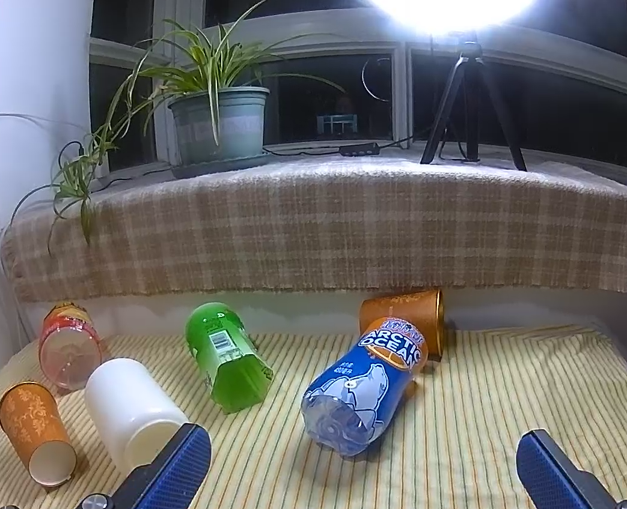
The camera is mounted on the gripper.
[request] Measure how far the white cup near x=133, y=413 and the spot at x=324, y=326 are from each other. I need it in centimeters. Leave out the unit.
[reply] 24.7
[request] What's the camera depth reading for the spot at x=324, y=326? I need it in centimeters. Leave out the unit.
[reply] 41.8
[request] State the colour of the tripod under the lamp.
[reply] Black
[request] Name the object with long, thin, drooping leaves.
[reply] A potted plant
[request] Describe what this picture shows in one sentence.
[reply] Several bottles and cups lie on a striped cloth below a window ledge with a potted plant and a bright light on a tripod, with two gripper fingers at the bottom edge.
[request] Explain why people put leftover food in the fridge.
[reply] The cold slows the growth of bacteria, so the food stays fresh for longer.
